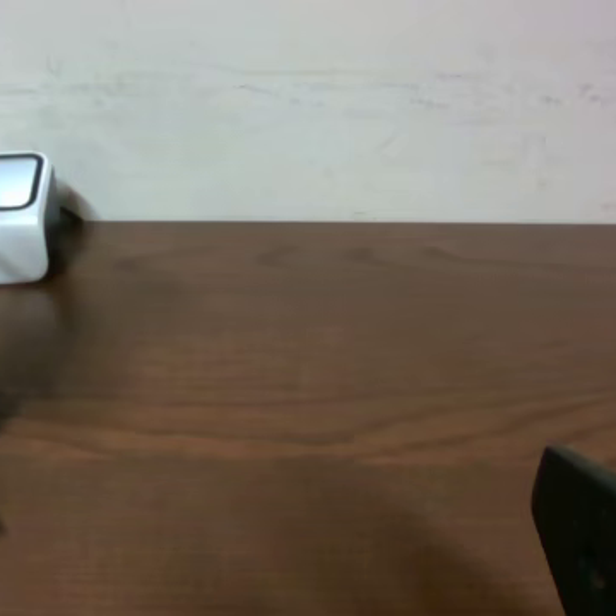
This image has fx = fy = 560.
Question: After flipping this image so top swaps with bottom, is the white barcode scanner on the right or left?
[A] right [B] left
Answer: [B]

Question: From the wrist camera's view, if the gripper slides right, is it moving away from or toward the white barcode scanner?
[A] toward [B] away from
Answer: [B]

